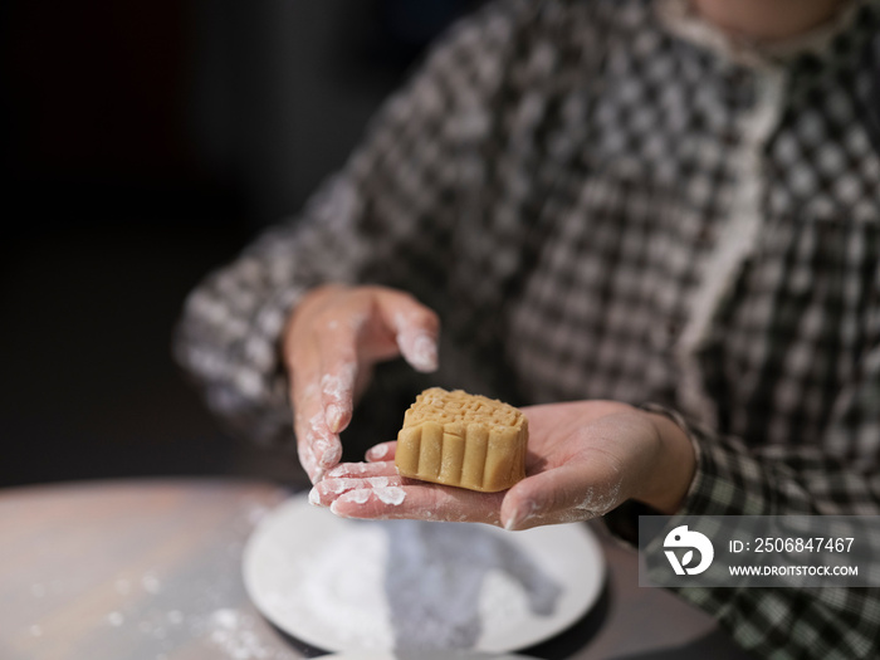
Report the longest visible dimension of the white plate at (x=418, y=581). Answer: 18.2 cm
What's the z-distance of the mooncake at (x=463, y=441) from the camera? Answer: 54.1 cm
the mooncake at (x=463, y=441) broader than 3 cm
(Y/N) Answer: Y
